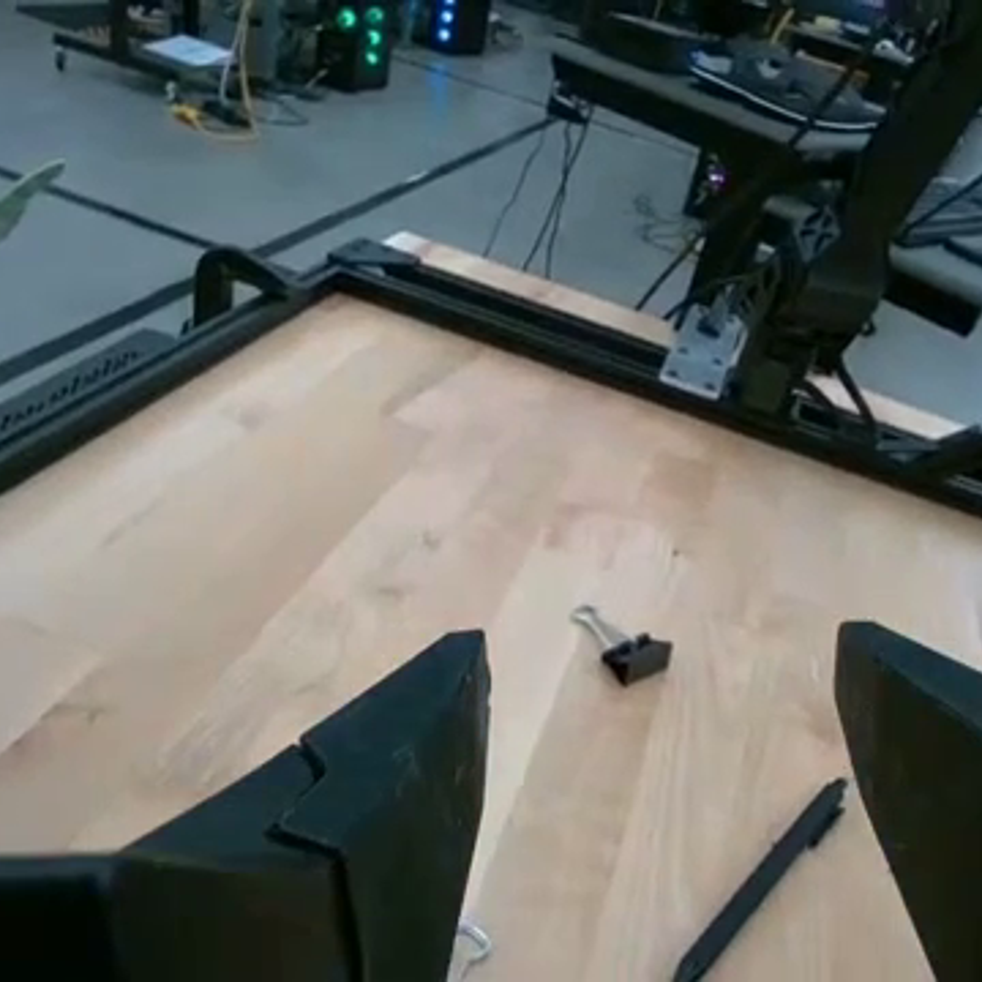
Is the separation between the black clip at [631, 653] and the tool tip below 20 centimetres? No
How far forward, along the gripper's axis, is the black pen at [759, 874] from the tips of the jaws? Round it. About 19 centimetres
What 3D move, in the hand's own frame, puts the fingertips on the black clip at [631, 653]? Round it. Right: 2 centimetres; down: 17 centimetres; forward: 30 centimetres
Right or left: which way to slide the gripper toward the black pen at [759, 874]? Right
